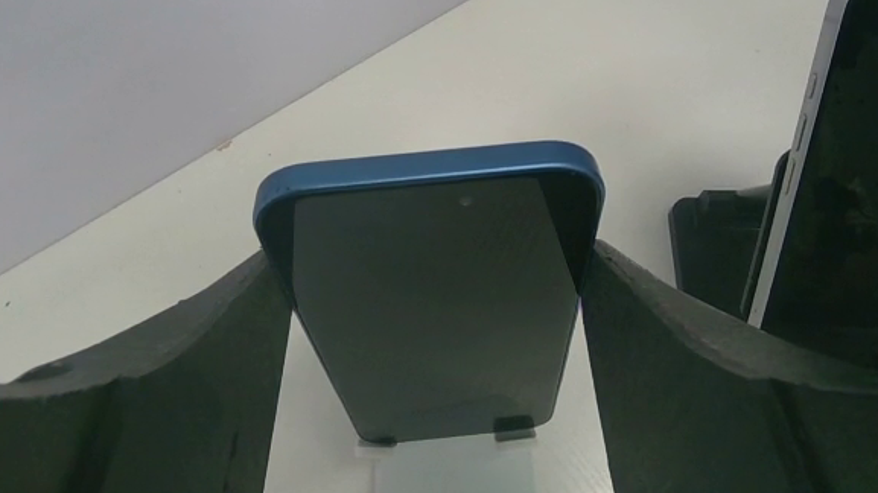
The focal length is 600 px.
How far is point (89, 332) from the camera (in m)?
0.298
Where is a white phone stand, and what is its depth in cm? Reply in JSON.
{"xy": [449, 489], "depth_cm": 24.9}
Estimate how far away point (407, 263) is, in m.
0.129
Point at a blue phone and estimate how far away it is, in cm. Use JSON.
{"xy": [434, 300], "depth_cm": 14.1}
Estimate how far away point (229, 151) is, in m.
0.344
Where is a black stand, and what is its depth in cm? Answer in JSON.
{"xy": [715, 241], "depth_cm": 28.4}
